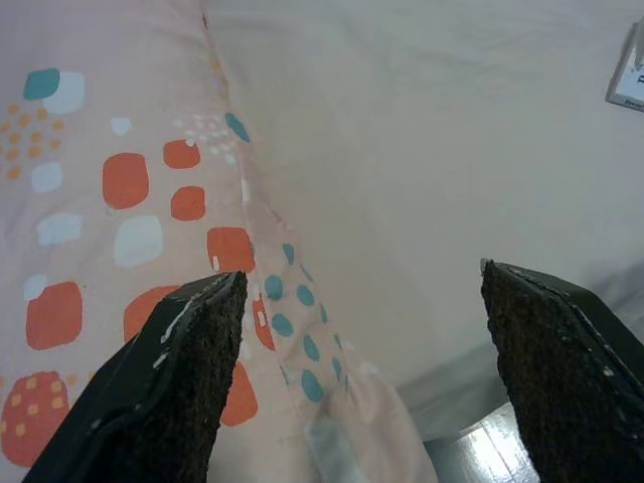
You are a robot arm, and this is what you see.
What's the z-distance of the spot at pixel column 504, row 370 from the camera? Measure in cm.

9.6 centimetres

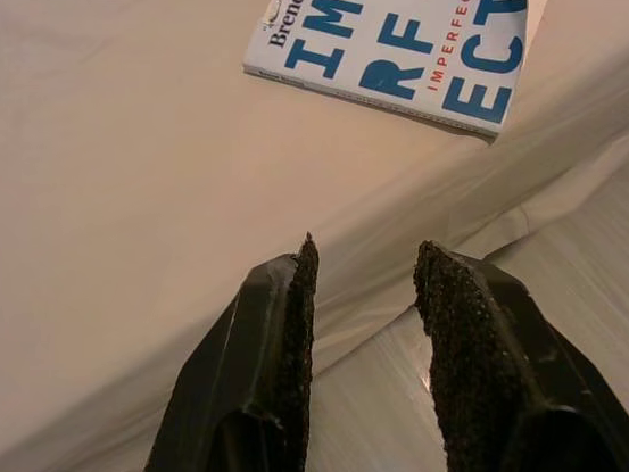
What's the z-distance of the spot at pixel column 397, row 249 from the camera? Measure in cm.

36.6 centimetres

